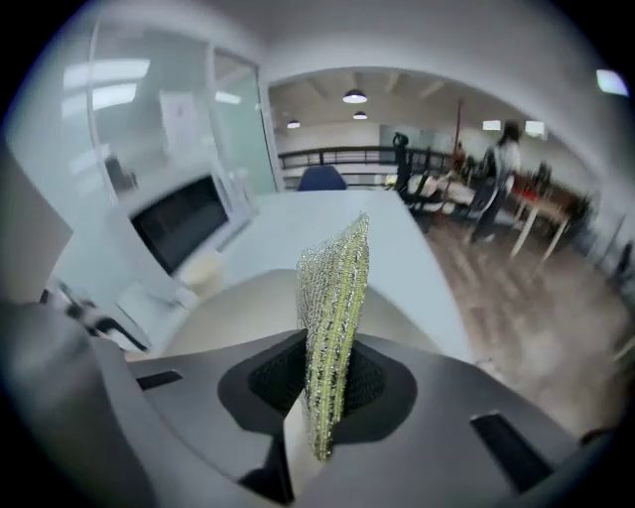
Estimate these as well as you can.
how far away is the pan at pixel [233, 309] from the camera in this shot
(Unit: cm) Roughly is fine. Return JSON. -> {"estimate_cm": 19}
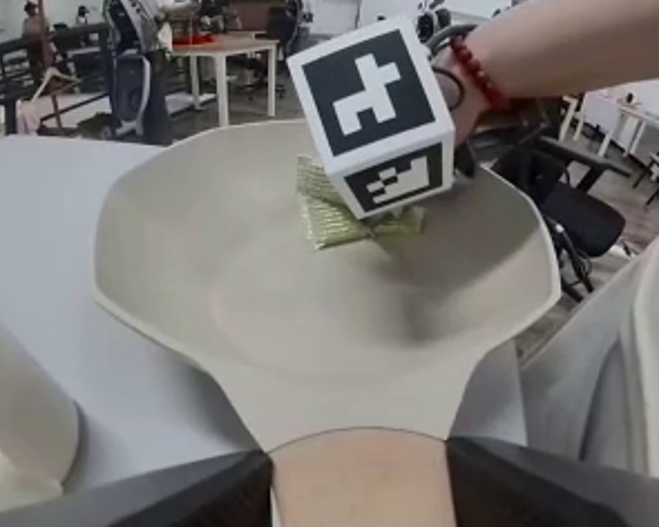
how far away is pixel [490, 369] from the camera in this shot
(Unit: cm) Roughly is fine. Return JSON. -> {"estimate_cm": 22}
